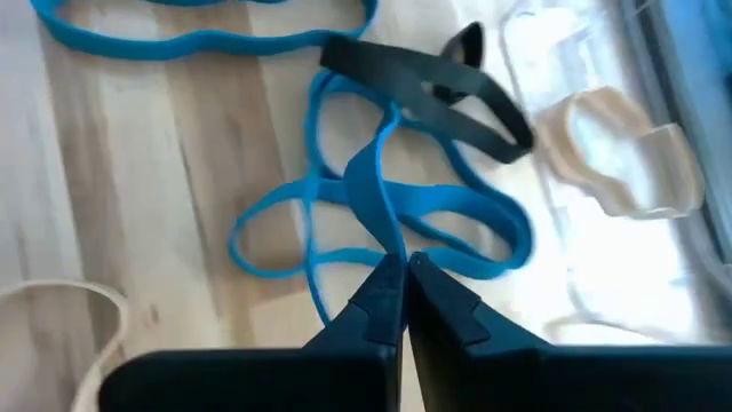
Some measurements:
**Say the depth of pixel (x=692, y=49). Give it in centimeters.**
~31.5 centimeters

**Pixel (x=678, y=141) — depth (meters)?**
~0.288 meters

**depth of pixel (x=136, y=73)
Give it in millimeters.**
~166 millimeters

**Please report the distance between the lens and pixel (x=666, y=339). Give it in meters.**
~0.272 meters

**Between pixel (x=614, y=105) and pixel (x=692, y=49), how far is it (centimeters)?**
~11.6 centimeters

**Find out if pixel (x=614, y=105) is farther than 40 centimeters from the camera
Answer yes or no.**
No

